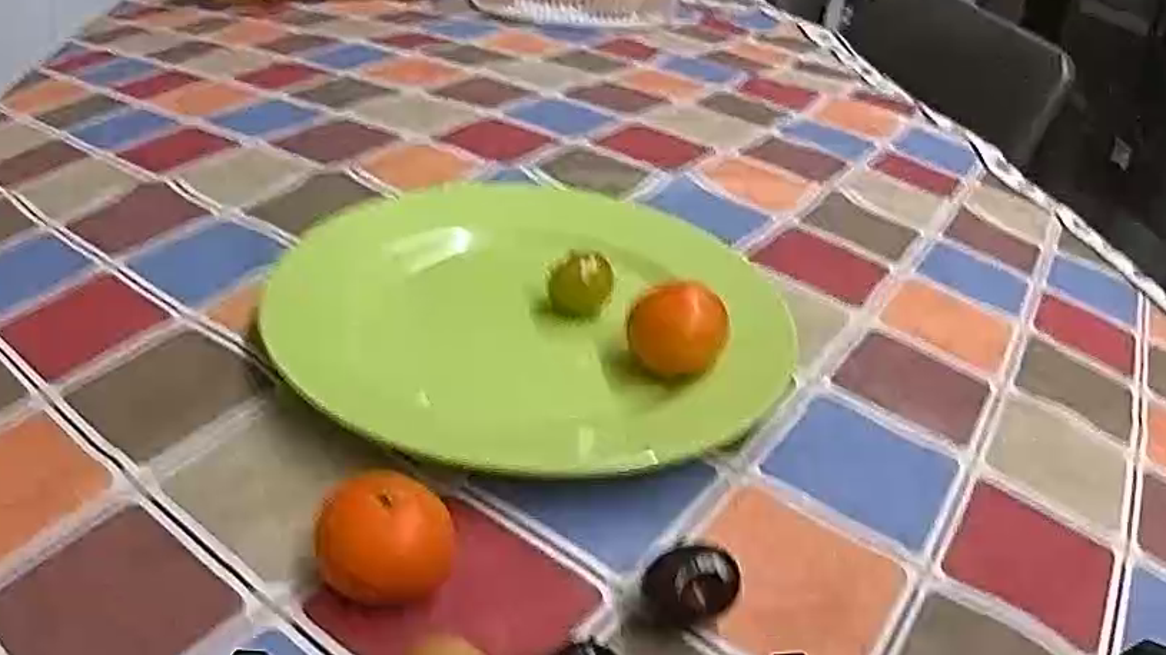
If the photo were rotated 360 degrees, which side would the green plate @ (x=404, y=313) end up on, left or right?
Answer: Left.
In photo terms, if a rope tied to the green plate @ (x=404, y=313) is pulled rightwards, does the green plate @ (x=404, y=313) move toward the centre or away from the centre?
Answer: Toward the centre.
